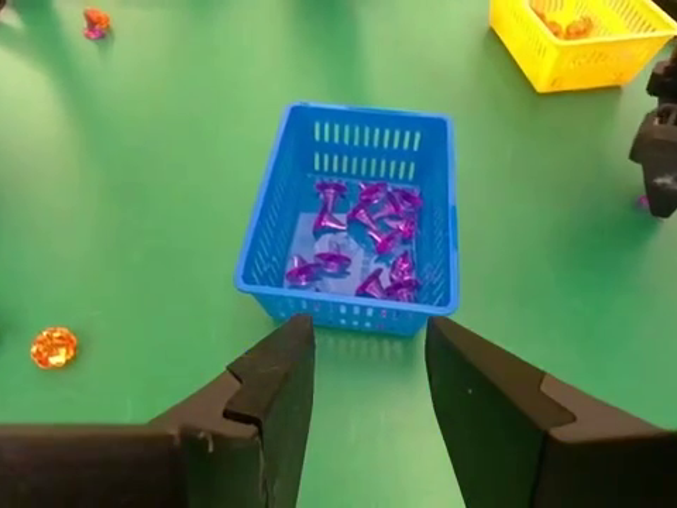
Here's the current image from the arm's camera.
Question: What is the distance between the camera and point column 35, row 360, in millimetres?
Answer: ~252 mm

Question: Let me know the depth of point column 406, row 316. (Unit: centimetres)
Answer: ~23.8 cm

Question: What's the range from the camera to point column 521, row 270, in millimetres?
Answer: ~305 mm

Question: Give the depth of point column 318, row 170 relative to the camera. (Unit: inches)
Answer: ~13.5 in

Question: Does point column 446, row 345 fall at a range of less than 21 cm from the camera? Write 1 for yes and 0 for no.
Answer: 1

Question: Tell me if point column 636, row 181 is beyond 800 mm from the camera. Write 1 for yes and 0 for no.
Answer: 0

